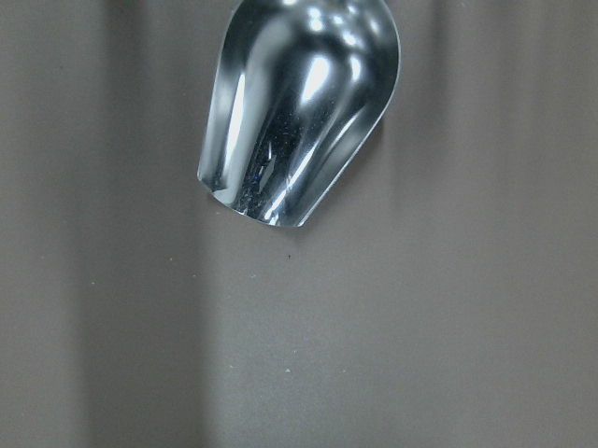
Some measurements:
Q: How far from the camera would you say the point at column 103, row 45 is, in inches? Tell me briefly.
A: About 10.5 inches from the camera.
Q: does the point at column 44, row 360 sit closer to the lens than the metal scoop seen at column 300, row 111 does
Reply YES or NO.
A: NO
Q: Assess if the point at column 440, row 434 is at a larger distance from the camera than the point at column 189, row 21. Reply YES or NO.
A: YES
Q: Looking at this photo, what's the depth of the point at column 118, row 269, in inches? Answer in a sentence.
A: It's 11.2 inches away.
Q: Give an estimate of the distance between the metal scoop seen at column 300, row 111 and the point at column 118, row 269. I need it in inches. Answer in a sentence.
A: My estimate is 6.2 inches.
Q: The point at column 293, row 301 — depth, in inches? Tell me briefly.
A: About 11.5 inches.
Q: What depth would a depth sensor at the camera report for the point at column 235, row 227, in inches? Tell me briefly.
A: Close to 11.2 inches.
